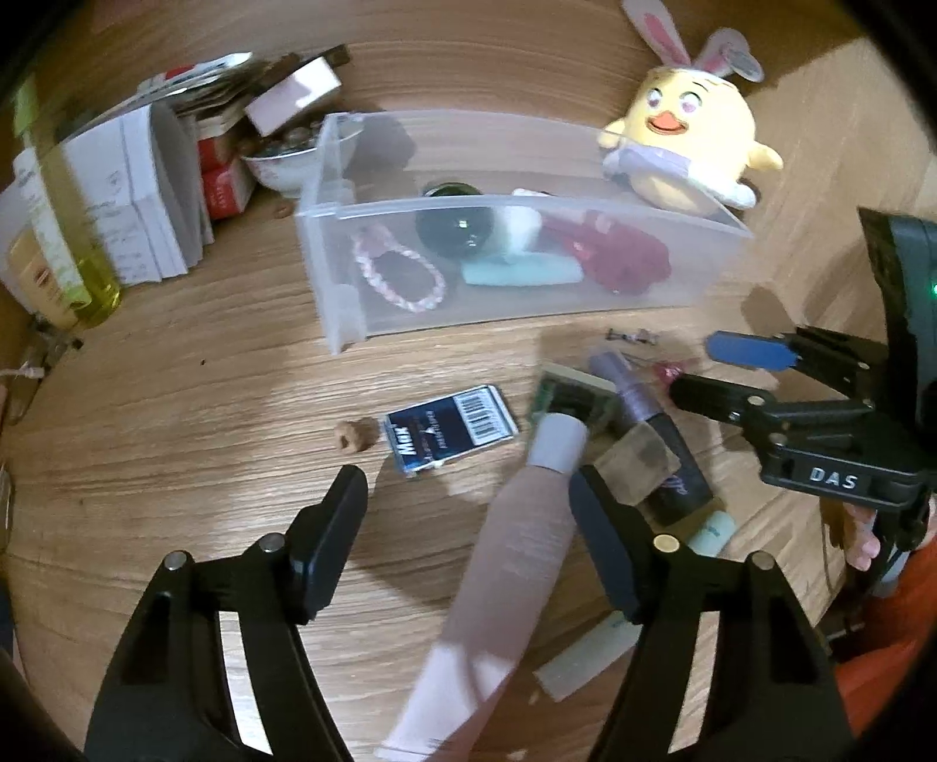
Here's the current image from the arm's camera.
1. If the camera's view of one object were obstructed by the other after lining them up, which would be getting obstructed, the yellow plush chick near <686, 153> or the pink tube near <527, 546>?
The yellow plush chick.
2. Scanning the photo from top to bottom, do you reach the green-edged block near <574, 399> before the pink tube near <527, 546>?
Yes.
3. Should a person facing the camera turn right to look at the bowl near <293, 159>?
Yes.
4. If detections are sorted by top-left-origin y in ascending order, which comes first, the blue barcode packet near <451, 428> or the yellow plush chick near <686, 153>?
The yellow plush chick.
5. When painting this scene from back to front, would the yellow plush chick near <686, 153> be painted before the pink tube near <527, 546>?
Yes.
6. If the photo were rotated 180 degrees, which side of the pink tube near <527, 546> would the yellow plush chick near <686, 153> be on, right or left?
Left.
